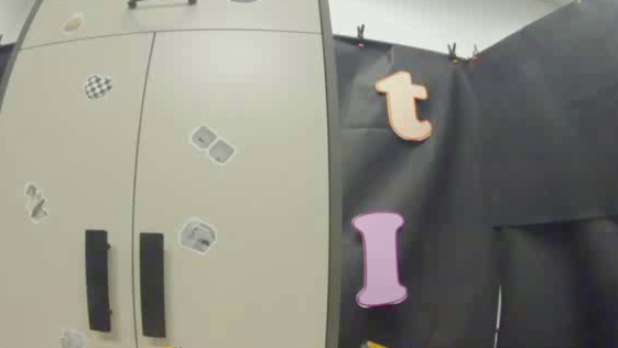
[INFO] distance camera to the tall beige shoe cabinet at (217, 250): 41 centimeters
[INFO] range the spot at (49, 97) to the tall beige shoe cabinet at (217, 250): 36 centimeters
[INFO] sensor-to-spot at (79, 261) distance: 37 centimeters
